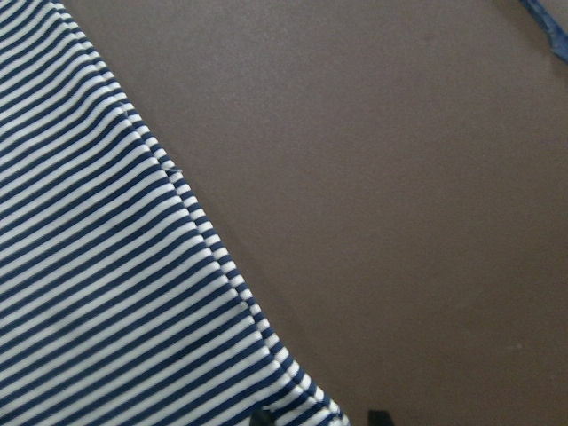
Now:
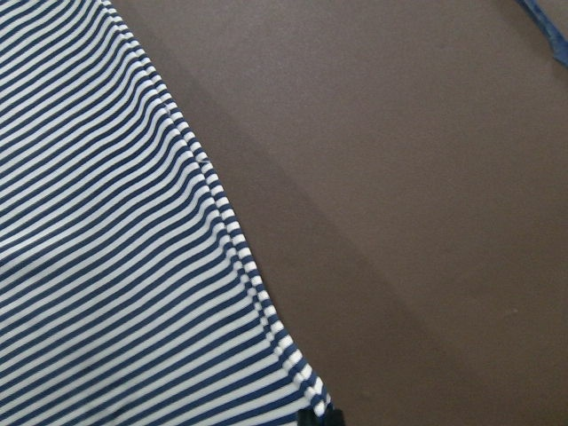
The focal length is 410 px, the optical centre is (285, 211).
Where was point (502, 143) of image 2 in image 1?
[498, 148]
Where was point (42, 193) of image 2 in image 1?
out of view
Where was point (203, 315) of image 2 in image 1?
[142, 356]
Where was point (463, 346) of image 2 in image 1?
[459, 390]
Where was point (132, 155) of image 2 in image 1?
[63, 161]
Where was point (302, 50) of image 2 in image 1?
[267, 40]
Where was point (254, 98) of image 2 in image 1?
[211, 95]
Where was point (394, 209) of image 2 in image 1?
[375, 224]
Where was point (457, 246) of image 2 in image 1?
[449, 269]
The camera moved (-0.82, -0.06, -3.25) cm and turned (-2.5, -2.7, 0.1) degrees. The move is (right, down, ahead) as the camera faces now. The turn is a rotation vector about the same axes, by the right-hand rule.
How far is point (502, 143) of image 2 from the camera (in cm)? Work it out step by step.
In image 1: (498, 148)
Lens distortion: small
With the camera's turn undone = (498, 148) rotated by (2.5, 2.7, -0.1) degrees = (525, 127)
Parallax in x = 525 - 502 = 23 px
Pixels from centre = 525 - 285 = 240 px
Depth = (focal length · move right - pixels from centre · move ahead) / parallax = (410 · (-0.82) - 240 · (-3.25)) / 23 = (-336.2 - (-780)) / 23 = 443.8 / 23 = 19.3 cm
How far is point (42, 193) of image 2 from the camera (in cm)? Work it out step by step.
In image 1: out of view, so can't triangulate
Depth by eye ≈ 22.3 cm
